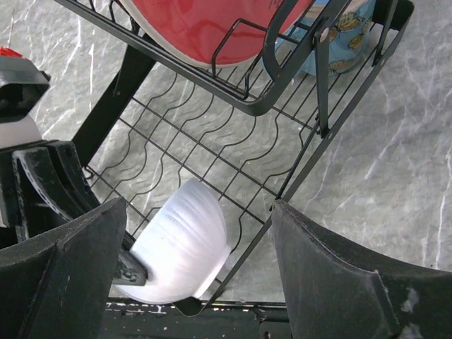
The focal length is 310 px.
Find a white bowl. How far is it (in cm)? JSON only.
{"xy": [181, 250], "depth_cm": 22.9}
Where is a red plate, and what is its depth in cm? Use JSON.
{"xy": [187, 25], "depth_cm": 13.5}
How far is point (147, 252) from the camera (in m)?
0.223
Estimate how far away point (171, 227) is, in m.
0.229
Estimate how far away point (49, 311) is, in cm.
8.1
